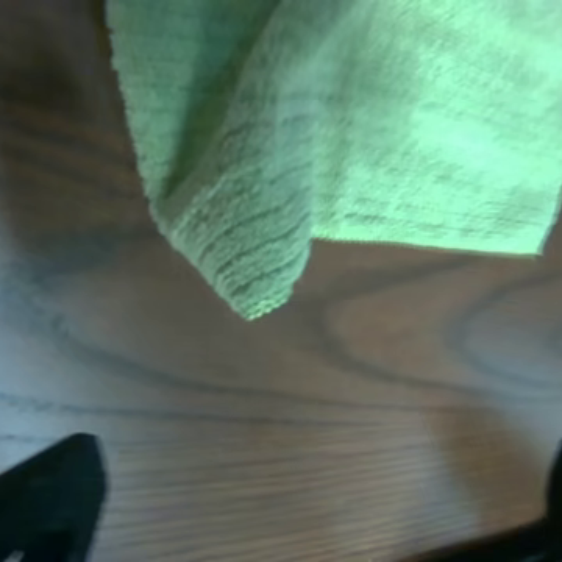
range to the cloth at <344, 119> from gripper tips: 14.5 cm
